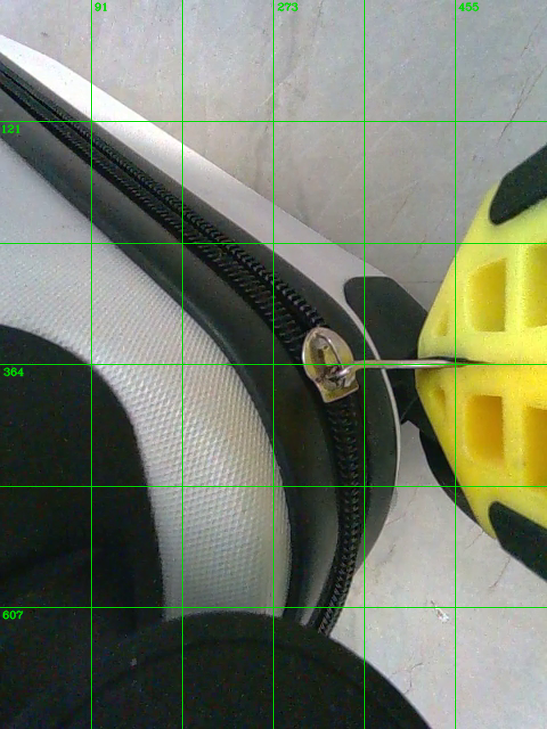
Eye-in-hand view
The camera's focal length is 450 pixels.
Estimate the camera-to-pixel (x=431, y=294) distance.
Around 196 millimetres.

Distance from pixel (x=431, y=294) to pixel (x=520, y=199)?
Best guess: 144 millimetres.

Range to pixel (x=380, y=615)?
I'd say 251 millimetres.

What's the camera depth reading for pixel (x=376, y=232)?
204 millimetres, roughly.

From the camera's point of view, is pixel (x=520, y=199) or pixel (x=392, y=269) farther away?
Pixel (x=392, y=269), by depth.

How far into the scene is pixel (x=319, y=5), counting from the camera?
Maybe 195 millimetres.

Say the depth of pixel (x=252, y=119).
Its depth is about 228 millimetres.

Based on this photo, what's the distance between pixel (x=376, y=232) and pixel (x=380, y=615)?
Close to 207 millimetres.

